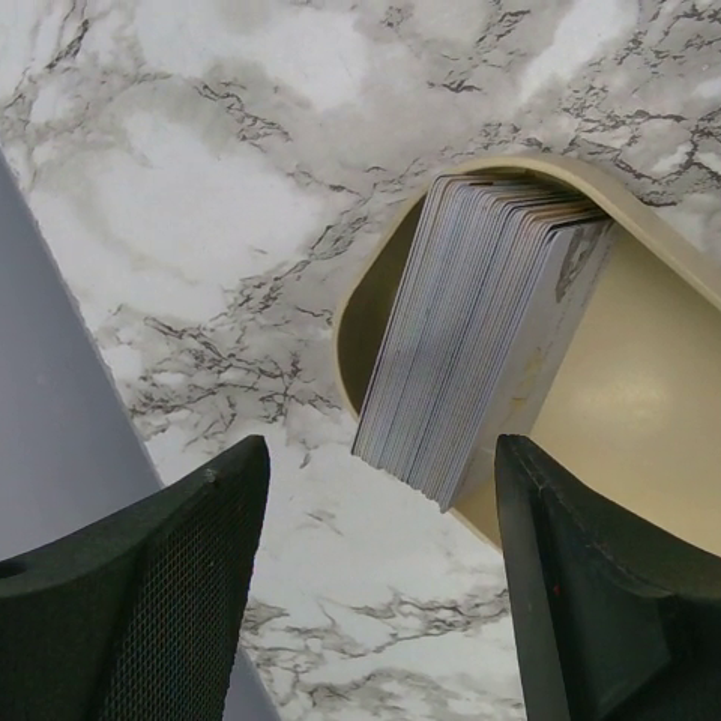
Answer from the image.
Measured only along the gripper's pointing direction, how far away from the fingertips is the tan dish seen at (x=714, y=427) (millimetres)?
The tan dish seen at (x=714, y=427) is 36 millimetres ahead.
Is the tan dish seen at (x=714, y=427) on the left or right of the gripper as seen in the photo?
Hmm, right.
